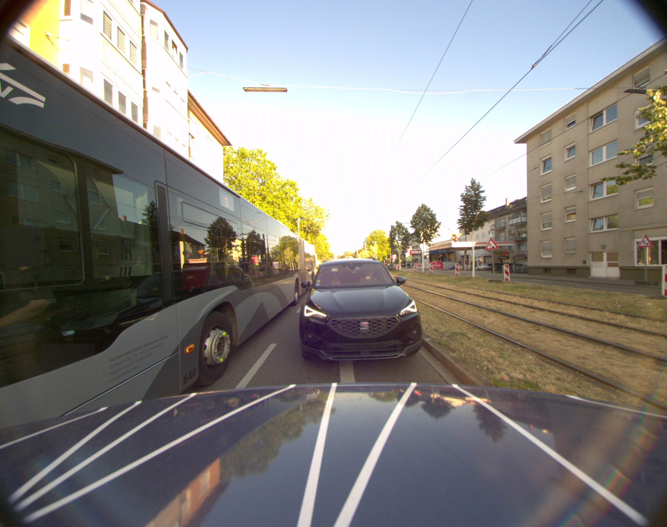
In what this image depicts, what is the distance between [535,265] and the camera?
2394 cm

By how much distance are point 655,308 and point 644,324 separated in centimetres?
259

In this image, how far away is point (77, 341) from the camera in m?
1.70

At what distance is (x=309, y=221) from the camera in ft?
156

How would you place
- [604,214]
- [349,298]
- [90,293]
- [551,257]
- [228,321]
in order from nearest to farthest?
[90,293] < [228,321] < [349,298] < [604,214] < [551,257]

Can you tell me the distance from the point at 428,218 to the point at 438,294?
16993 millimetres

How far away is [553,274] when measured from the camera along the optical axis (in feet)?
72.0

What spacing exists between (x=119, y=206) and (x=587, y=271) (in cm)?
2819

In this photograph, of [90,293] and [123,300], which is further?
[123,300]

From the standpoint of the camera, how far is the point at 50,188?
139 cm

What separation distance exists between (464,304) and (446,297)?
1.73 metres

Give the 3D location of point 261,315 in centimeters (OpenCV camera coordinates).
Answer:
(-155, 105, 495)

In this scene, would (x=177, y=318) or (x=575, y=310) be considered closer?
(x=177, y=318)

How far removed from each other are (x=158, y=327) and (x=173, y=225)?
1.03 m

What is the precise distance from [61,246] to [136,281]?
0.56m

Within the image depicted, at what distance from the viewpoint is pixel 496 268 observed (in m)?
30.4

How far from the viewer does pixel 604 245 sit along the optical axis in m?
17.9

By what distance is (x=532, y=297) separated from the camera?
1004cm

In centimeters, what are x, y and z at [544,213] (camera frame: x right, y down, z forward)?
(2051, -512, 2286)

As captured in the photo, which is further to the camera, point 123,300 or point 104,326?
point 123,300

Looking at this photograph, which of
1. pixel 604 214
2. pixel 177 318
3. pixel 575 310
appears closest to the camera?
pixel 177 318

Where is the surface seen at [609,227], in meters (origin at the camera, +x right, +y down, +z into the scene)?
(22.41, -3.16, 19.10)

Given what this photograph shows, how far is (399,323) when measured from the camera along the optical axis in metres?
3.22
